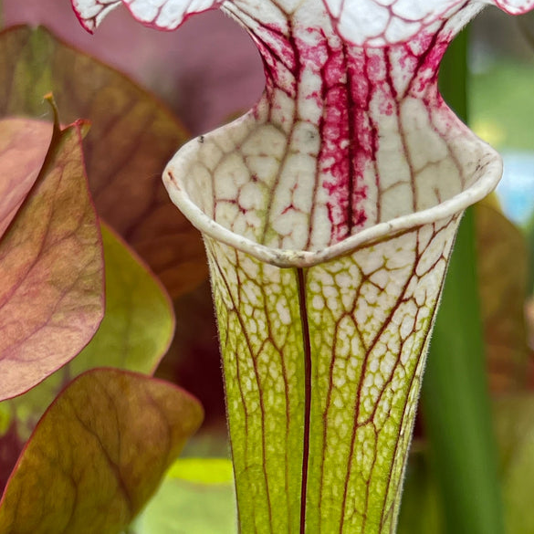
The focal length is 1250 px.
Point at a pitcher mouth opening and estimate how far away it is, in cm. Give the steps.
Location: (376, 232)
Endpoints: (179, 207), (494, 188)
Span in the image = sqrt((494 - 179)^2 + (207 - 188)^2) = 316 px
True span: about 4.7 cm
Distance = focal length * true span / span in the image = 1250 * 4.7 / 316 = 18.6 cm
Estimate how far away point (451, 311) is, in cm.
22.2
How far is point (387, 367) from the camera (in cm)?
19.1
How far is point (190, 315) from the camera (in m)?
0.26
